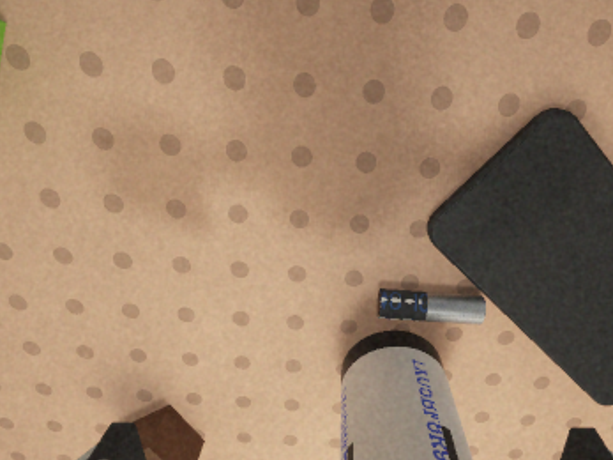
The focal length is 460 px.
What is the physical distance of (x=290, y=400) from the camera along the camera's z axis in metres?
0.246

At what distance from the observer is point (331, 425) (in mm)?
251

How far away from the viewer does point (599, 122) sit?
0.612 ft

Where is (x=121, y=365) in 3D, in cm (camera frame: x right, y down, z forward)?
(-9.8, 7.3, 24.6)

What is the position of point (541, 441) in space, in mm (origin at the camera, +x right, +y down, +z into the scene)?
(140, 125, 245)

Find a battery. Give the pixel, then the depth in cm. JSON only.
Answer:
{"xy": [431, 306], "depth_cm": 20.5}

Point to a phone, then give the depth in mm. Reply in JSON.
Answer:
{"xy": [576, 260], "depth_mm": 198}

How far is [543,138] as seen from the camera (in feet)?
0.599

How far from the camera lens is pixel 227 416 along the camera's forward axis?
0.831ft

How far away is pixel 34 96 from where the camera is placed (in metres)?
0.202

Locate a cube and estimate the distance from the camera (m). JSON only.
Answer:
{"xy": [166, 453], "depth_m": 0.230}

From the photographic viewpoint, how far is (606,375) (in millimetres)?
217

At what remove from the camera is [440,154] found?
19.6 cm
